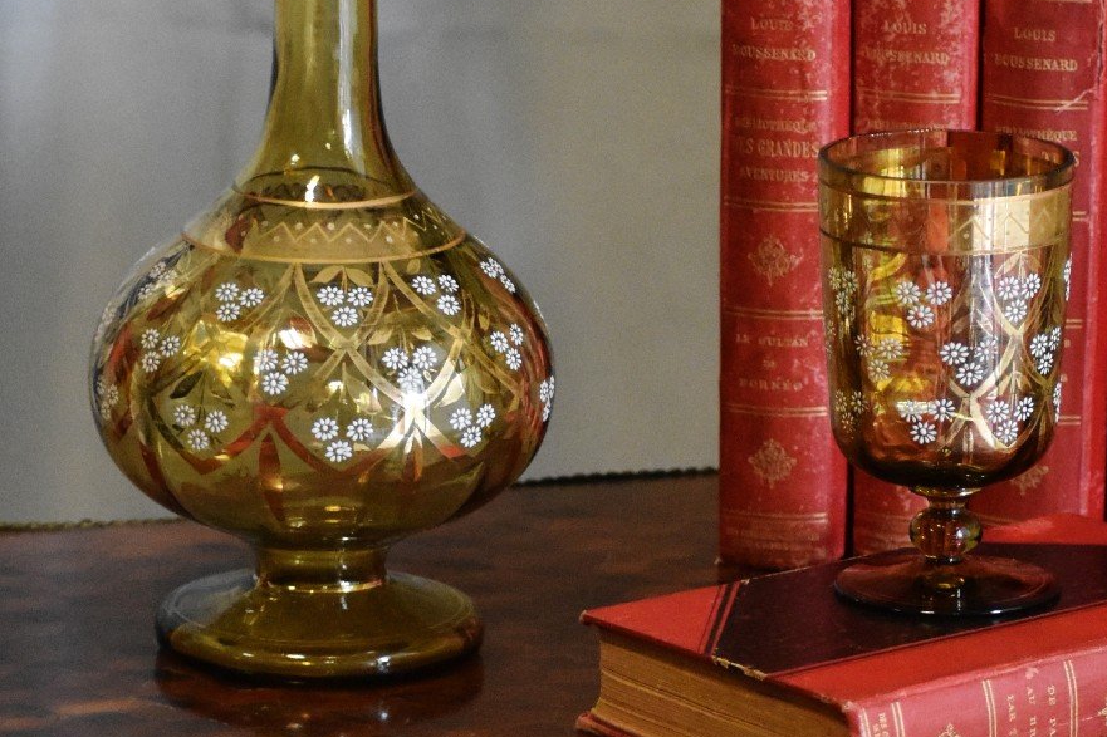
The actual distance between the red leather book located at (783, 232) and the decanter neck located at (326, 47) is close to 163 mm.
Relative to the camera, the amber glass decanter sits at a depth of 1015 mm.
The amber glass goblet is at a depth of 978 mm.
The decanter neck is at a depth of 1036 mm.
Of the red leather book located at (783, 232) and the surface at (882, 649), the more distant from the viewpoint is the red leather book located at (783, 232).
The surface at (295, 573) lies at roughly 1044 mm from the camera.
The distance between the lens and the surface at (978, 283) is 976 mm.
